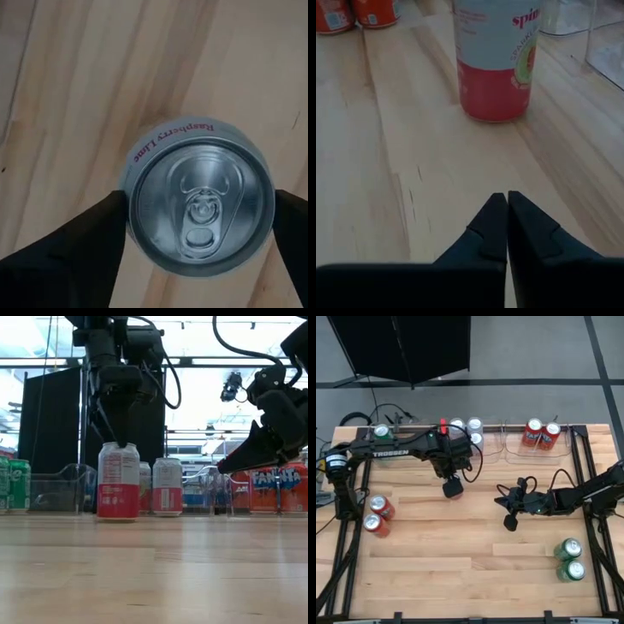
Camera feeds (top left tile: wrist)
What's the spacing between the jaw tips and the white can seen at (199, 203)?
=> 0.7 cm.
